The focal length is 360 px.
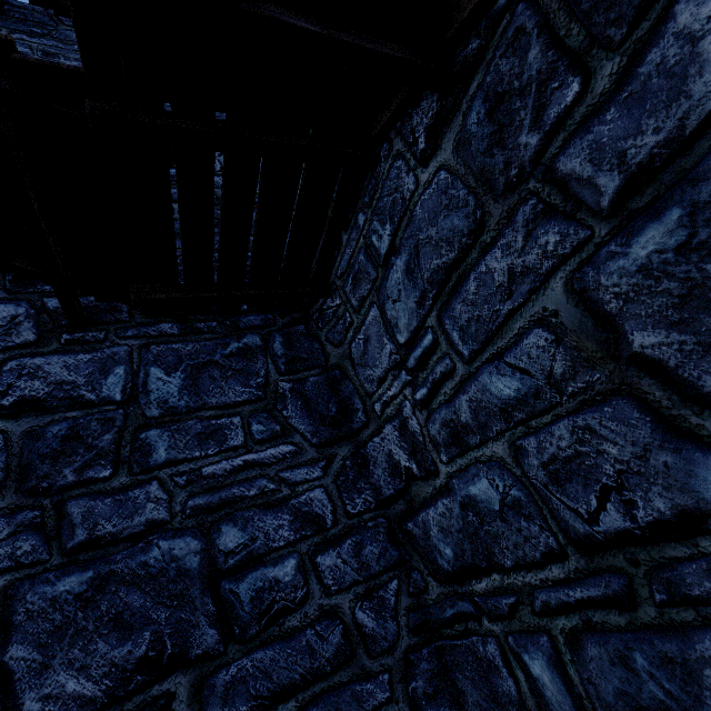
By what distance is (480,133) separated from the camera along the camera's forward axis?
5.89 feet

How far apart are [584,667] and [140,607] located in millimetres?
2510

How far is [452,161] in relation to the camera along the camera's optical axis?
1979mm

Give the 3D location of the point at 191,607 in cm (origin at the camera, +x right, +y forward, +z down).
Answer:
(-107, 233, 165)

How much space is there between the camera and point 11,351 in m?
2.90

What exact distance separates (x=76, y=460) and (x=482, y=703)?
323cm

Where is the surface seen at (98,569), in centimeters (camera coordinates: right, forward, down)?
(-166, 229, 138)

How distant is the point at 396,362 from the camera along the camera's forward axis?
2.73m

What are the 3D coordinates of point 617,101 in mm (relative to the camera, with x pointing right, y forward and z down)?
(936, 1271, -908)

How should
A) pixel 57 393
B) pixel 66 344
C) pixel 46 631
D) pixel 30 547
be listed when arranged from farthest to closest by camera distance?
pixel 66 344
pixel 57 393
pixel 30 547
pixel 46 631

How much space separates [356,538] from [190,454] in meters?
1.50

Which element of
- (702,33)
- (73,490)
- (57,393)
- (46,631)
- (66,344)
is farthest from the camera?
(66,344)

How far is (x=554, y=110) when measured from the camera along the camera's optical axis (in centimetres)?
146

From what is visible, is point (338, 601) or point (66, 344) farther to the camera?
point (66, 344)

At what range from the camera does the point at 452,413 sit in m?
2.24

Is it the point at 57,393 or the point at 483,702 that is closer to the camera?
the point at 483,702

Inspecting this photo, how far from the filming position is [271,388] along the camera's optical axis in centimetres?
345

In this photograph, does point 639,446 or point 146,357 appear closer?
point 639,446

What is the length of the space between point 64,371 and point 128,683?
7.40ft

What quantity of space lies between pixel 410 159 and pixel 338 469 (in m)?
2.49

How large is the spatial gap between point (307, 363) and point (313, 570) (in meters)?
1.85

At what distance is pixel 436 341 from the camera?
7.53 ft

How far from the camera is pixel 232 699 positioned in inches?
84.4
